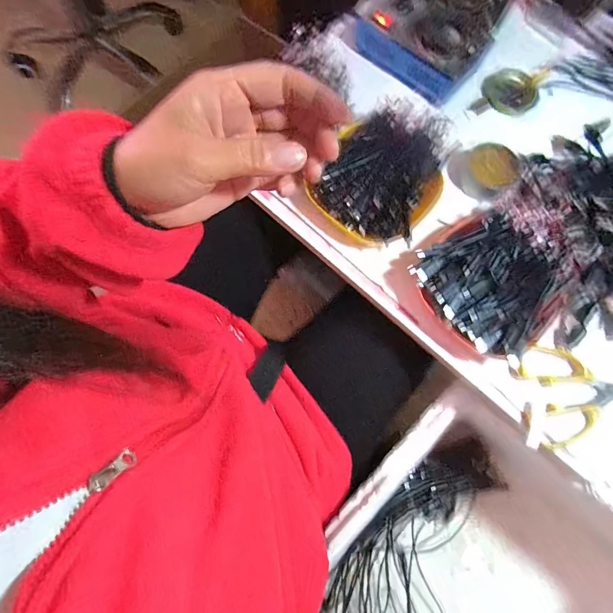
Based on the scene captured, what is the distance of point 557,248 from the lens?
355 millimetres

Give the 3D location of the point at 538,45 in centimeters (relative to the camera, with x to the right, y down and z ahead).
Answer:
(32.1, -36.1, 48.3)

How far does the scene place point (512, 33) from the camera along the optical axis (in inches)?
18.76

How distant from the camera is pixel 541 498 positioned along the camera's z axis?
0.56 meters

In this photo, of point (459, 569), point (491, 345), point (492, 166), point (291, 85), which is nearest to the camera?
point (291, 85)

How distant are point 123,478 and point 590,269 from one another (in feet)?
1.46

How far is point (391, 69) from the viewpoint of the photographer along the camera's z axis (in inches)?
17.31

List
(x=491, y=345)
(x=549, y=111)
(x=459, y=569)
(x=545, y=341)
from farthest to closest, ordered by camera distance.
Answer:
(x=459, y=569) > (x=549, y=111) > (x=545, y=341) > (x=491, y=345)

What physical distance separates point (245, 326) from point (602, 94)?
1.846ft

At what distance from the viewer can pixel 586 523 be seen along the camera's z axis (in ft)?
1.68

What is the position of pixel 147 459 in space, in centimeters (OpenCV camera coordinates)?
(-10.1, 9.7, 22.2)

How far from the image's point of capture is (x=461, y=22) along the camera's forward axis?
0.43m

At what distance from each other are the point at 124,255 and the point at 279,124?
13.0 centimetres

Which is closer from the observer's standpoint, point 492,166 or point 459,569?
point 492,166

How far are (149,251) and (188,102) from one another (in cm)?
9.7

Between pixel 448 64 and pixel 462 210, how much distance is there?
0.18m

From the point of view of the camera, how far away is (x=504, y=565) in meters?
0.50

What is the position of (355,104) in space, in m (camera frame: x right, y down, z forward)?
(0.057, -0.239, 0.414)

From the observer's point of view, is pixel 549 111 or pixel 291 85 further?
pixel 549 111

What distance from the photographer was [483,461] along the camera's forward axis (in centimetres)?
51.2

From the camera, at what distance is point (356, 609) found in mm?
532

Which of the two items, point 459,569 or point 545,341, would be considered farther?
point 459,569

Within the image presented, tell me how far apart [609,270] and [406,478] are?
369mm
